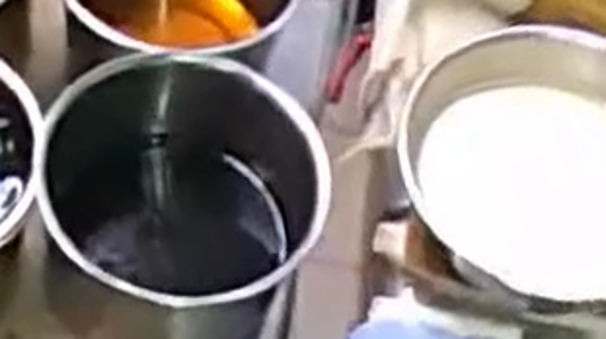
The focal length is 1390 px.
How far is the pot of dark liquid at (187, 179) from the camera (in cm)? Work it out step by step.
Edge pixels: (41, 177), (329, 177)
Real size ≈ 16.7 cm
Size in pixels = 329 − 41 = 288 px
Distance from the camera = focal length × real size / size in pixels = 1390 × 16.7 / 288 = 80.6 cm
